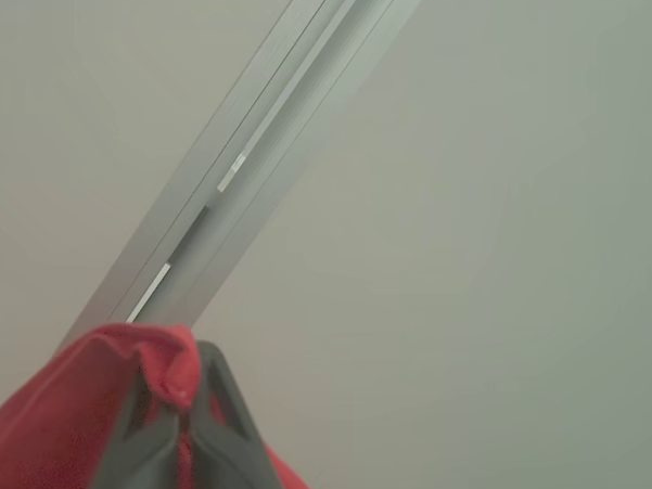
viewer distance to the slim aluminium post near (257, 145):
34.5 centimeters
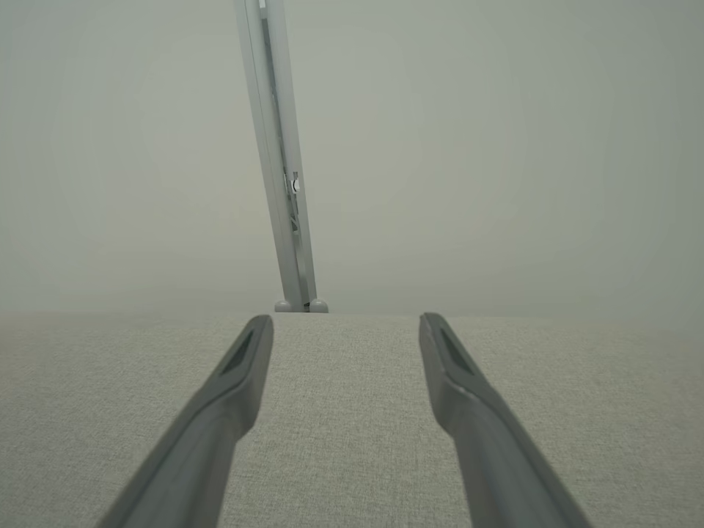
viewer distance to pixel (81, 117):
64.9 centimeters
